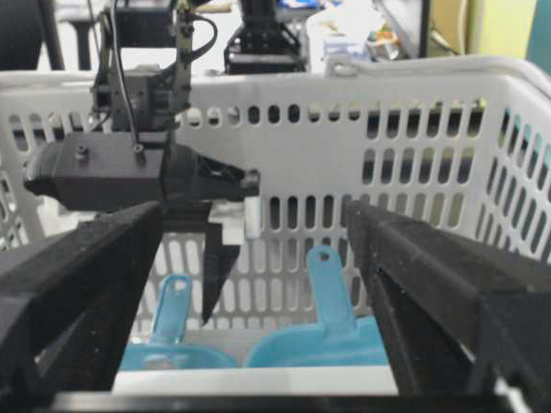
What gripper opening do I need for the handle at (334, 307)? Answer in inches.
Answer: 0.8
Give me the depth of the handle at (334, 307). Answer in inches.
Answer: 15.4
